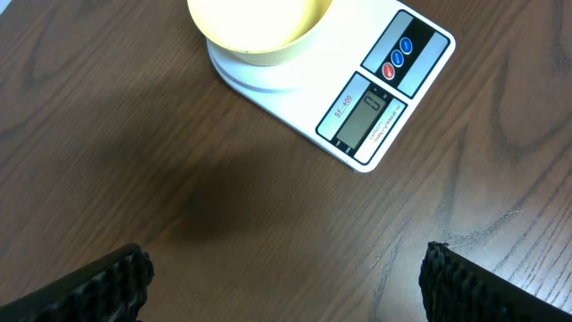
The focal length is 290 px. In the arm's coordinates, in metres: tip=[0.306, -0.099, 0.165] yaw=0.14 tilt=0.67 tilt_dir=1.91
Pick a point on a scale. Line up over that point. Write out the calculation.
Scale: at (344, 92)
Where the gripper would land: (315, 236)
Error right in the picture ≈ 0.027 m
Error up in the picture ≈ 0.126 m
Picture right, in the arm's axes = (cos(yaw), sin(yaw)) = (cos(0.14), sin(0.14)) = (0.990, 0.140)
Picture up, in the arm's axes = (-sin(yaw), cos(yaw)) = (-0.140, 0.990)
Move = error right × picture right + error up × picture up = 0.027 × (0.990, 0.140) + 0.126 × (-0.140, 0.990) = (0.009, 0.129) m
Goal = tip + move = (0.306, -0.099) + (0.009, 0.129) = (0.315, 0.030) m
Distance to move = √(0.009² + 0.129²) = 0.129 m
Already lined up (within 0.02 m)? 0.129 ≥ 0.02, so no
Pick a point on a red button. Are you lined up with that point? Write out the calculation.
Red button: at (388, 67)
Where the gripper would land: (315, 236)
Error right in the picture ≈ 0.067 m
Error up in the picture ≈ 0.150 m
Picture right, in the arm's axes = (cos(yaw), sin(yaw)) = (cos(0.14), sin(0.14)) = (0.990, 0.140)
Picture up, in the arm's axes = (-sin(yaw), cos(yaw)) = (-0.140, 0.990)
Move = error right × picture right + error up × picture up = 0.067 × (0.990, 0.140) + 0.150 × (-0.140, 0.990) = (0.045, 0.158) m
Goal = tip + move = (0.306, -0.099) + (0.045, 0.158) = (0.351, 0.059) m
Distance to move = √(0.045² + 0.158²) = 0.164 m
Lined up (within 0.02 m)? 0.164 ≥ 0.02, so no
